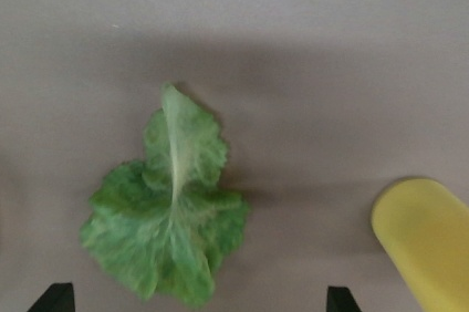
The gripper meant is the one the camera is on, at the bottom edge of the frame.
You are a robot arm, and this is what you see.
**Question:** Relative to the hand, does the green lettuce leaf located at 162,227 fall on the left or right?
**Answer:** left

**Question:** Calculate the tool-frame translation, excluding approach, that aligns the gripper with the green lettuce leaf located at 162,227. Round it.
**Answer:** 4 cm left, then 2 cm down

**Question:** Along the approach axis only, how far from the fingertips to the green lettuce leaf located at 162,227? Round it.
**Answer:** 15 cm

